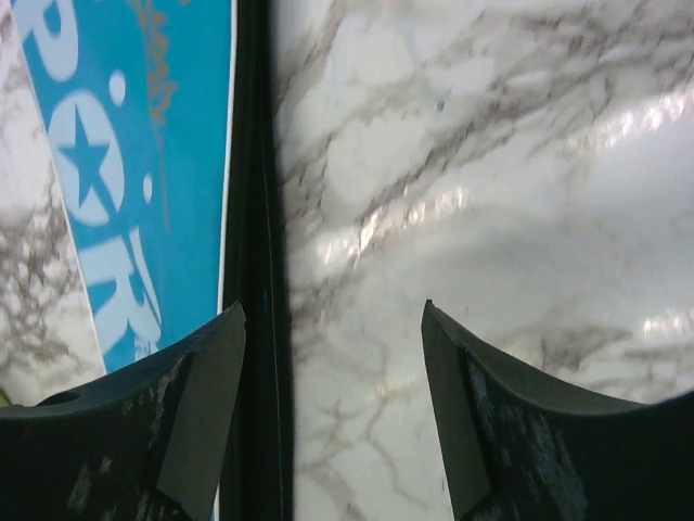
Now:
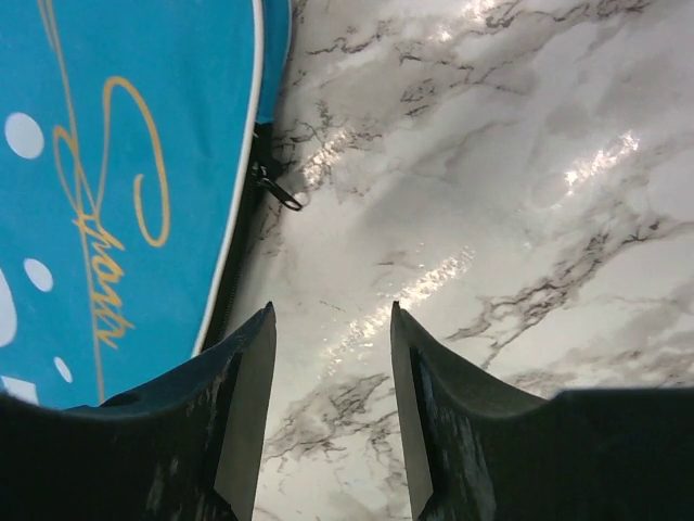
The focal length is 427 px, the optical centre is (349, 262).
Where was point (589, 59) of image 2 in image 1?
out of view
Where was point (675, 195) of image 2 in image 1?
out of view
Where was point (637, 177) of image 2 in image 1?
out of view
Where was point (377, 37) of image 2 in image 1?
out of view
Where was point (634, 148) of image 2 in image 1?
out of view
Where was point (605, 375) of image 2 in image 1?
out of view
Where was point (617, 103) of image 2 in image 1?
out of view
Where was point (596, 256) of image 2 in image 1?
out of view
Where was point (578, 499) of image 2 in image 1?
on the gripper
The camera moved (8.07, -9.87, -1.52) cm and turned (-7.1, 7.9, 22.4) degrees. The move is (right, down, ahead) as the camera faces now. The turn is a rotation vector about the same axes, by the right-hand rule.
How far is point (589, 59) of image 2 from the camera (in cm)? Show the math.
Same point in image 1: out of view, so can't triangulate
Depth by eye: about 15.1 cm
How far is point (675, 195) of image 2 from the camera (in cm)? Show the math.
Same point in image 1: out of view, so can't triangulate
Depth by eye: about 16.3 cm
